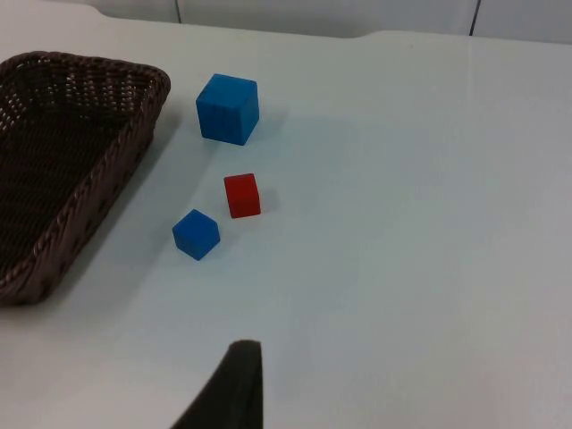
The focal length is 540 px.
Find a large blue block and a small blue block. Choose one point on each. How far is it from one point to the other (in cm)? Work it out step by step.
Large blue block: pixel (228, 108), depth ≈ 55.9 cm
Small blue block: pixel (196, 234), depth ≈ 47.7 cm
Offset across the image ≈ 13.0 cm
Depth offset = 55.9 - 47.7 = 8.2 cm
Total distance = √(offset across the image² + depth offset²) = √(13.0² + 8.2²) = 15.4 cm
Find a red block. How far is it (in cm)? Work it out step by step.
Pixel: (241, 195)
Edges: (239, 175), (246, 216)
Apparent size = √((246 - 239)² + (216 - 175)²) = 42 px
True size ≈ 4.0 cm
Depth = focal length · true size / apparent size = 540 · 4.0 / 42 = 51.4 cm
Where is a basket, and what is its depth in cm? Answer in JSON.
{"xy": [116, 161], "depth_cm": 50.5}
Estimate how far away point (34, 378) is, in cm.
42.4
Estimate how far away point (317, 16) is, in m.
0.76
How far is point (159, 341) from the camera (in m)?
0.44
